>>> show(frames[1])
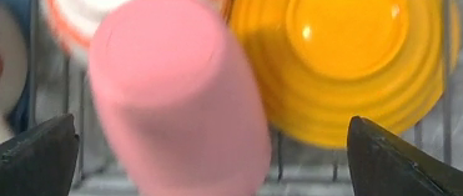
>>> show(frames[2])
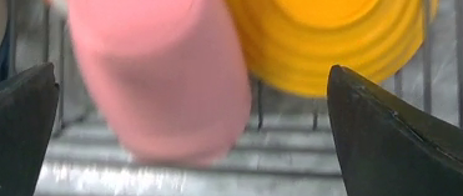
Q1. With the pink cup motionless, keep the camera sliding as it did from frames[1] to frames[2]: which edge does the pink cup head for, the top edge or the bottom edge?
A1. the top edge

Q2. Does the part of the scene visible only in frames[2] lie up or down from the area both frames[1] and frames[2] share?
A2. down

